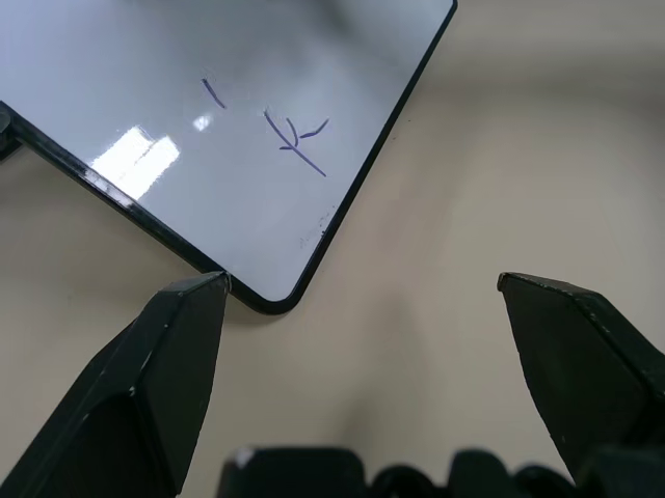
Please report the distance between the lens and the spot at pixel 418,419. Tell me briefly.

Estimated at 12.5 cm.

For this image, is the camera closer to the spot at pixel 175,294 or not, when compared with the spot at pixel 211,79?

yes

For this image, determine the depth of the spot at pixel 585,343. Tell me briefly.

About 7.0 cm.

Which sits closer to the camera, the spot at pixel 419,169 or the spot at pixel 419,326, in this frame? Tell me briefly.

The spot at pixel 419,326 is closest.

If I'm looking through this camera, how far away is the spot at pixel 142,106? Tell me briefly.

I'd say 13.4 cm.

